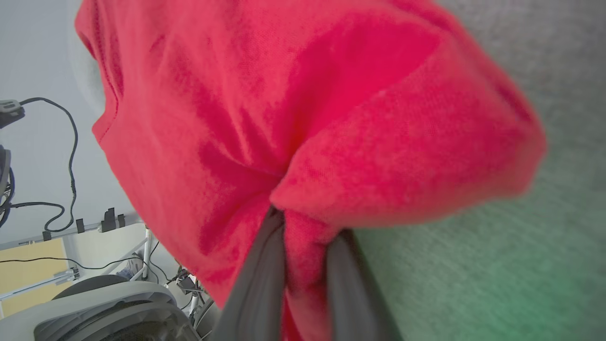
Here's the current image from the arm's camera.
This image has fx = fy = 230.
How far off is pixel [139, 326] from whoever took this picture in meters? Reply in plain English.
About 0.285 m.
